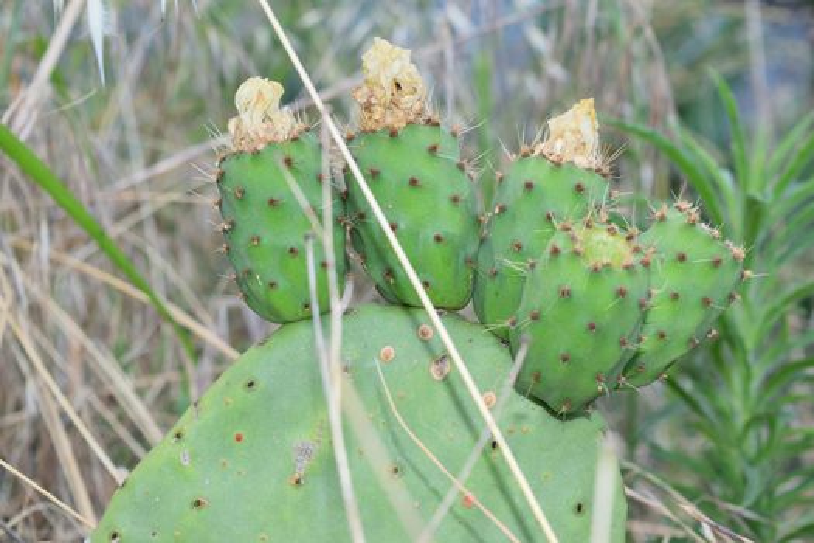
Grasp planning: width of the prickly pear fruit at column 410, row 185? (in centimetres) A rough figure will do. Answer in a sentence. The width of the prickly pear fruit at column 410, row 185 is 4 centimetres.
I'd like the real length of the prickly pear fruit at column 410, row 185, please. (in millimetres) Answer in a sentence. The actual length of the prickly pear fruit at column 410, row 185 is close to 83 millimetres.
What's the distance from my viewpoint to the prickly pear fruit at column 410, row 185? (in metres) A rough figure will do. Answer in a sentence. Along the camera's viewing axis, the prickly pear fruit at column 410, row 185 is 0.56 metres out.
